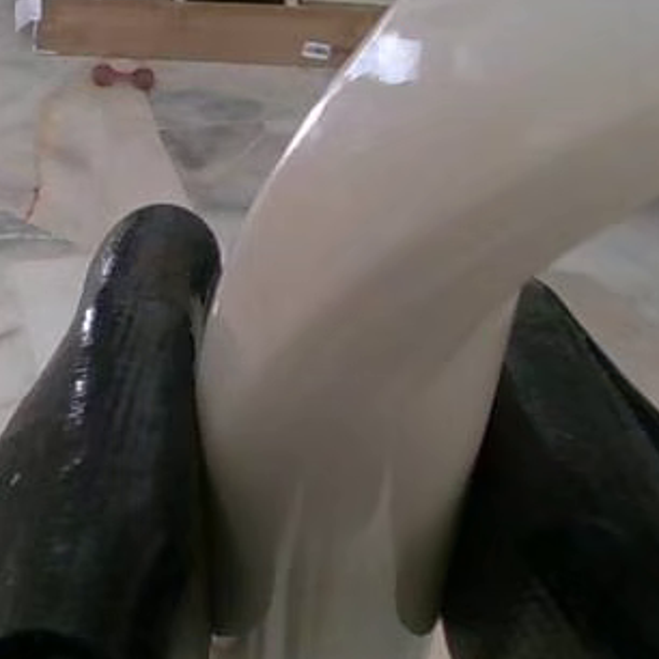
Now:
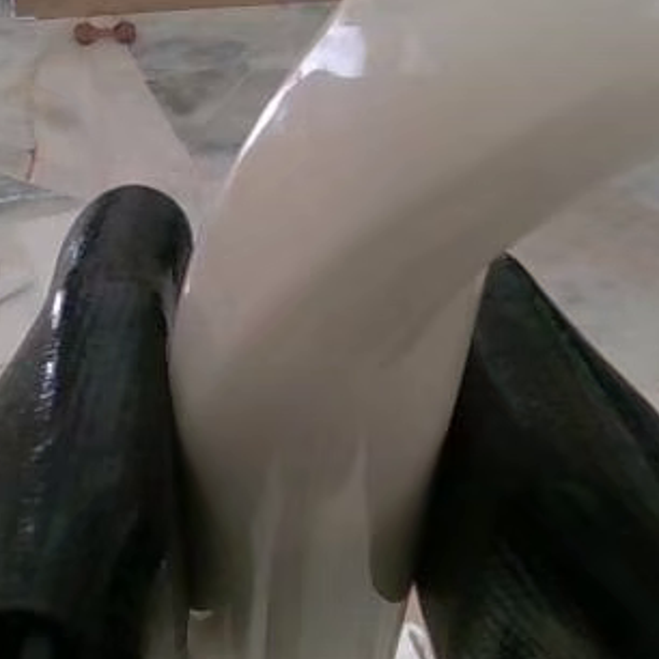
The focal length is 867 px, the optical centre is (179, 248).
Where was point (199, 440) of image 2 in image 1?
on the gripper
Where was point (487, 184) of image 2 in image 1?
moved
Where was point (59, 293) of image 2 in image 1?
on the gripper
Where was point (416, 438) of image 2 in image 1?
on the gripper
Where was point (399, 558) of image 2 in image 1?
on the gripper
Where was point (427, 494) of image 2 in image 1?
on the gripper
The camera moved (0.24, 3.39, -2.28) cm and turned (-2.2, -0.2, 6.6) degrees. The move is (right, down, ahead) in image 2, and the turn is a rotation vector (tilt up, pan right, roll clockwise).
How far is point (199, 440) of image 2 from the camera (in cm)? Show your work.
In image 1: it moves with the camera, so can't triangulate
Estimated depth ≈ 6.4 cm
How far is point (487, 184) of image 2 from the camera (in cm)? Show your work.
In image 1: it moved, so can't triangulate
Estimated depth ≈ 7.5 cm
